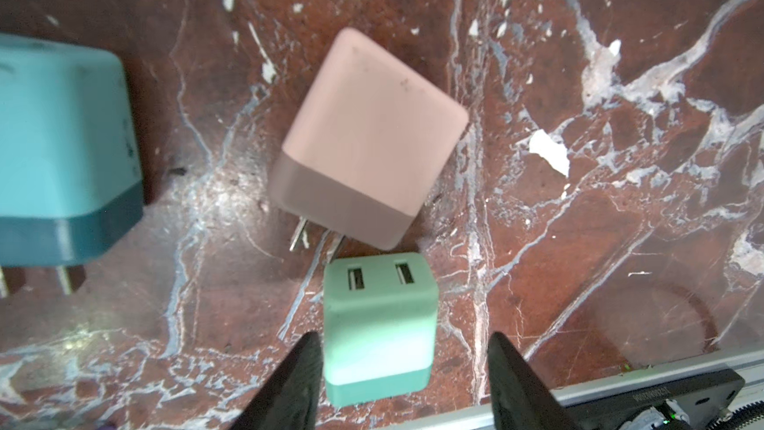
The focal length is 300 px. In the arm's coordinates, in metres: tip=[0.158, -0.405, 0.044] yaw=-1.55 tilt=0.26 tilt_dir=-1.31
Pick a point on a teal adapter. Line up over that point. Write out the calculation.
Teal adapter: at (62, 180)
Going straight down, the gripper lands at: (399, 337)
Offset right in the image ~ -0.072 m
Offset up in the image ~ 0.059 m
Image right, in the arm's axes = (cos(yaw), sin(yaw)) = (cos(-1.55), sin(-1.55)) = (0.021, -1.000)
Image up, in the arm's axes = (-sin(yaw), cos(yaw)) = (1.000, 0.021)
Move = offset right * image right + offset up * image up = -0.072 * (0.021, -1.000) + 0.059 * (1.000, 0.021) = (0.057, 0.073) m
Target = tip + move = (0.158, -0.405) + (0.057, 0.073) = (0.215, -0.332) m
Distance to move = sqrt(0.057**2 + 0.073**2) = 0.093 m
Lined up before the move (within 0.02 m)? 0.093 >= 0.02, so no
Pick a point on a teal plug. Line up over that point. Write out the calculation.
Teal plug: at (380, 291)
Going straight down, the gripper lands at: (399, 337)
Offset right in the image ~ -0.004 m
Offset up in the image ~ 0.012 m
Image right, in the arm's axes = (cos(yaw), sin(yaw)) = (cos(-1.55), sin(-1.55)) = (0.021, -1.000)
Image up, in the arm's axes = (-sin(yaw), cos(yaw)) = (1.000, 0.021)
Move = offset right * image right + offset up * image up = -0.004 * (0.021, -1.000) + 0.012 * (1.000, 0.021) = (0.012, 0.004) m
Target = tip + move = (0.158, -0.405) + (0.012, 0.004) = (0.170, -0.401) m
Distance to move = sqrt(0.012**2 + 0.004**2) = 0.013 m
Lined up before the move (within 0.02 m)? 0.013 < 0.02, so yes
